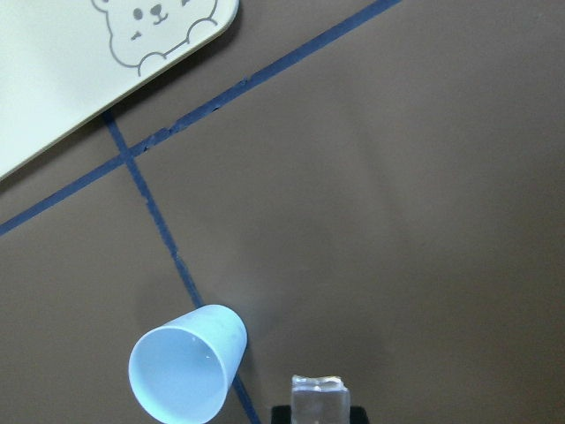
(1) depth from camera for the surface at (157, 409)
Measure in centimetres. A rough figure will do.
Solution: Depth: 30 centimetres.
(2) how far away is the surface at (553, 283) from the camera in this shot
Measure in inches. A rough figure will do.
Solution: Looks like 12 inches.
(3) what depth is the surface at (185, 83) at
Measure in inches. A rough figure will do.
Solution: The camera is 14 inches from the surface at (185, 83).
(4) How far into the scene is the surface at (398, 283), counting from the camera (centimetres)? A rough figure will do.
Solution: That's 33 centimetres.
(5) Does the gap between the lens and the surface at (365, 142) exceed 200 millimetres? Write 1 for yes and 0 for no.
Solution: 1
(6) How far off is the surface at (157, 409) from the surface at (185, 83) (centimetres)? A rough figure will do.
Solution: Around 27 centimetres.
